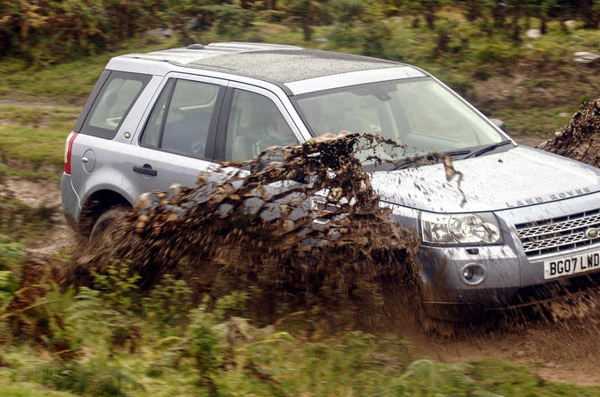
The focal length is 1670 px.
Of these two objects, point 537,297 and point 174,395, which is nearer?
point 174,395

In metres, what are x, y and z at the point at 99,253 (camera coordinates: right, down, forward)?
(-1.51, 0.42, 12.65)

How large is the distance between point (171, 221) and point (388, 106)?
6.78 feet

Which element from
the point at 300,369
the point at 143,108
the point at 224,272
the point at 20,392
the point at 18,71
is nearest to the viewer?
the point at 20,392

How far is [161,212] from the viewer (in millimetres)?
11872

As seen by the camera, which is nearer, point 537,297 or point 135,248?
point 537,297

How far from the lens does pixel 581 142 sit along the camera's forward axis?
49.7 ft

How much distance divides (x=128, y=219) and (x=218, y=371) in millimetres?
3471

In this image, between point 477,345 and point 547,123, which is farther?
point 547,123

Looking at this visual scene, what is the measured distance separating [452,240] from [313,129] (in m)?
2.00

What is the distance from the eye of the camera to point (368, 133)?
1175 cm

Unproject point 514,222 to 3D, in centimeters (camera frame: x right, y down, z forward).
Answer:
(131, 14, 1017)

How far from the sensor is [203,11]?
32837 millimetres

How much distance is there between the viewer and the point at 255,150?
12.2 m

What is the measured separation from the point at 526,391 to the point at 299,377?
4.19 feet

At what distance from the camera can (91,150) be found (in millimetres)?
14160

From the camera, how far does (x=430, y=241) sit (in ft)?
33.2

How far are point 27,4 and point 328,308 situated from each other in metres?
22.3

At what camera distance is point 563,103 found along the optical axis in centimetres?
2251

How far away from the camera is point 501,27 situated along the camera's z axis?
2629 cm

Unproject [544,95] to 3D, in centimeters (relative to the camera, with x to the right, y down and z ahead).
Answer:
(336, -142, 2298)

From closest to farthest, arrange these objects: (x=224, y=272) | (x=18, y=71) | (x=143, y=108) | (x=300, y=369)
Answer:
(x=300, y=369) < (x=224, y=272) < (x=143, y=108) < (x=18, y=71)

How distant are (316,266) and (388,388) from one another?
1869 millimetres
